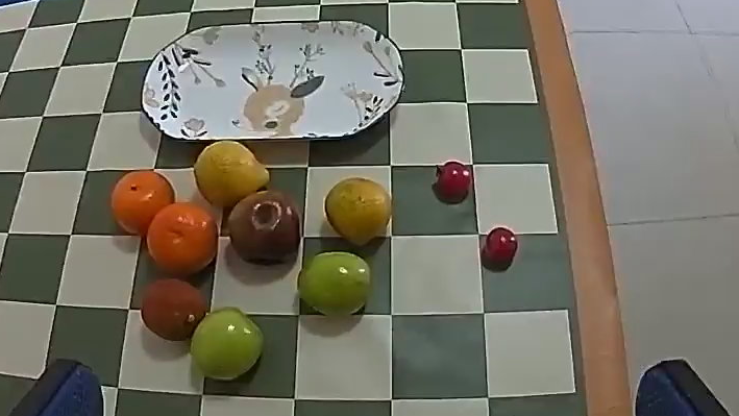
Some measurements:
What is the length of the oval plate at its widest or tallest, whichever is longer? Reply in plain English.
The longest side of the oval plate is approximately 28 centimetres.

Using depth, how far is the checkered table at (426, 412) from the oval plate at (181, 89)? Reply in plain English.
The segment joining the checkered table and the oval plate has a length of 42 centimetres.

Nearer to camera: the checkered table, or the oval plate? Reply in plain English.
For the checkered table versus the oval plate, closer to the camera is the checkered table.

